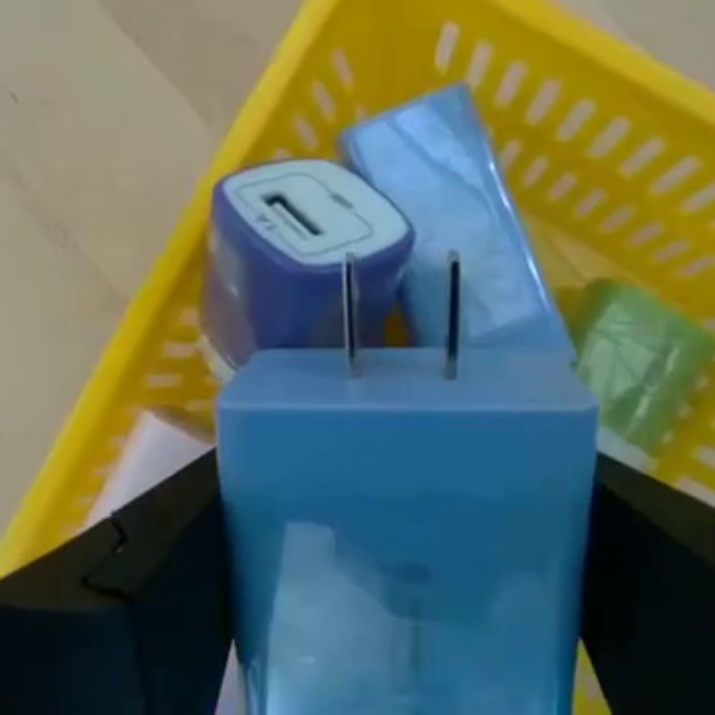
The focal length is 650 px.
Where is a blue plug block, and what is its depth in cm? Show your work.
Pixel: (410, 475)
Endpoints: (229, 532), (584, 532)
Span in the image = 584 - 229 = 355 px
Physical span ≈ 4.2 cm
Distance = focal length × physical span / span in the image = 650 × 4.2 / 355 = 7.7 cm
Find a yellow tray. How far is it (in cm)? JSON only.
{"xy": [678, 199], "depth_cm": 12.7}
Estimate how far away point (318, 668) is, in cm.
8.0
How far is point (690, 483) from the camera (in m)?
0.127
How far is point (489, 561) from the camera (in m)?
0.076
